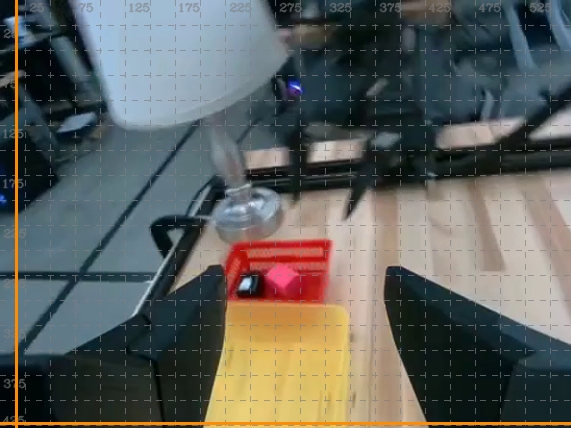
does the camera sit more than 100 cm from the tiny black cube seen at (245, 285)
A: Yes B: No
B
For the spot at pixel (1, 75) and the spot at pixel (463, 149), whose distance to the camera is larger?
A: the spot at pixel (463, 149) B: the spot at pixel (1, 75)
B
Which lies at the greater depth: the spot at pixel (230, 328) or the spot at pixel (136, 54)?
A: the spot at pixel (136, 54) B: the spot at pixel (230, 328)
B
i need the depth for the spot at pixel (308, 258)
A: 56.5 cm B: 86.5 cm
A
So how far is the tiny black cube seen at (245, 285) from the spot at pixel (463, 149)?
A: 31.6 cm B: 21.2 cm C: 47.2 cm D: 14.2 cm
C
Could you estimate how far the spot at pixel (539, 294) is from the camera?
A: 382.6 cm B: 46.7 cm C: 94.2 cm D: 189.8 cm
B
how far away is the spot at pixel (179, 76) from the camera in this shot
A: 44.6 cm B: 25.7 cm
A
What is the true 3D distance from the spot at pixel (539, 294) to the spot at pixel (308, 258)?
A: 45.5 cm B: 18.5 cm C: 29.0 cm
C
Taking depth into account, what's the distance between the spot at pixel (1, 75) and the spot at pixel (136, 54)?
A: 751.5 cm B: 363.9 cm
B
